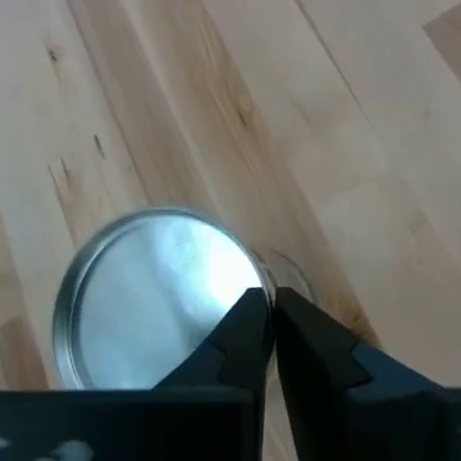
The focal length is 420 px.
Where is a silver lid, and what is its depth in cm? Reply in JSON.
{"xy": [163, 273], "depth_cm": 12.3}
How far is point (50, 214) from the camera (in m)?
0.253
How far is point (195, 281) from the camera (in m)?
0.120
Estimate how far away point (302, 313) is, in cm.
8.9
